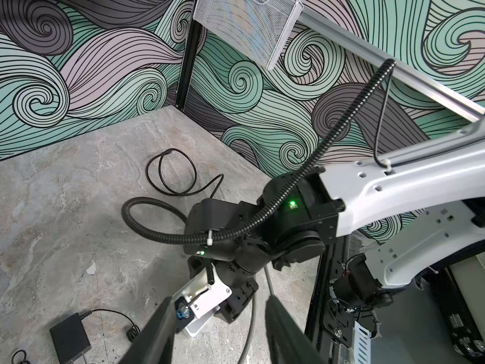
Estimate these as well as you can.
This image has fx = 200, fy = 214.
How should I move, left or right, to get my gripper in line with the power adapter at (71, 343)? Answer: Left
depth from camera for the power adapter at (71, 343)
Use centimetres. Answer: 28.1 centimetres
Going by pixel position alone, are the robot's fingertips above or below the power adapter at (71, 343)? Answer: Above
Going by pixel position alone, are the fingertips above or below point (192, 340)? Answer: Above
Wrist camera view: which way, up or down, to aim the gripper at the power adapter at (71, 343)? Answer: Down
